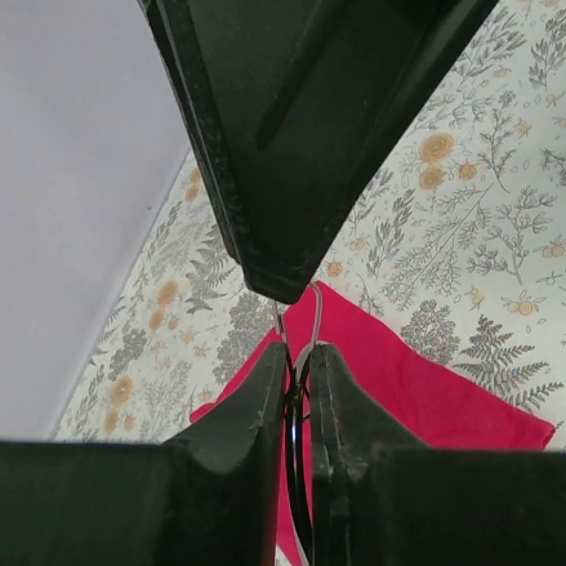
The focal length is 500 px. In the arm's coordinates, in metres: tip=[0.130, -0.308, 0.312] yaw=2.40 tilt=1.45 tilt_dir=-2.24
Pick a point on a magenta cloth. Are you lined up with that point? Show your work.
Magenta cloth: at (450, 413)
Going straight down, the gripper lands at: (515, 496)
Error right in the image ≈ -0.033 m
Error up in the image ≈ 0.063 m
Image right, in the arm's axes = (cos(yaw), sin(yaw)) = (cos(2.40), sin(2.40)) = (-0.737, 0.675)
Image up, in the arm's axes = (-sin(yaw), cos(yaw)) = (-0.675, -0.737)
Move = error right × image right + error up × image up = -0.033 × (-0.737, 0.675) + 0.063 × (-0.675, -0.737) = (-0.018, -0.069) m
Target = tip + move = (0.130, -0.308) + (-0.018, -0.069) = (0.112, -0.377) m
Distance to move = √((-0.018)² + (-0.069)²) = 0.071 m
Lined up (within 0.02 m)? 0.071 ≥ 0.02, so no
